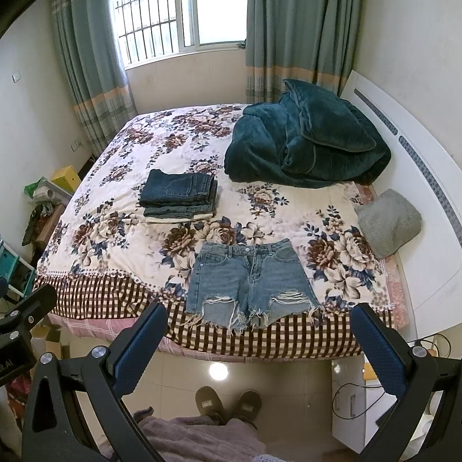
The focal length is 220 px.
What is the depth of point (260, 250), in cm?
89.9
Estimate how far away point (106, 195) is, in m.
1.062
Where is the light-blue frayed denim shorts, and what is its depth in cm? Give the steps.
Position in the image: (250, 281)
Opposite edges: (188, 288), (309, 282)
Size in pixels = √((309 − 188)² + (288 − 282)²) = 121 px
Actual size ≈ 46.2 cm
Depth = focal length × actual size ÷ size in pixels = 220 × 46.2 ÷ 121 = 84.0 cm
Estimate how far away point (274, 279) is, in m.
0.822
